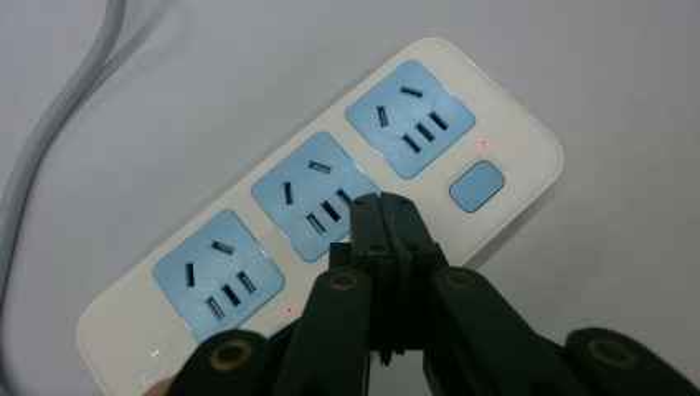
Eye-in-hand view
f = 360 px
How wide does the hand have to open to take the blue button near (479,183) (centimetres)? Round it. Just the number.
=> 1
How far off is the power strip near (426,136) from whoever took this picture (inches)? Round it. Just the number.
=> 5
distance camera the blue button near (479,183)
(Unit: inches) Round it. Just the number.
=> 5
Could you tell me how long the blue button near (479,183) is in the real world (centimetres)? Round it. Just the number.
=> 2
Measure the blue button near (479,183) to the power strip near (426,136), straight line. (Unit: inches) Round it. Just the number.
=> 1
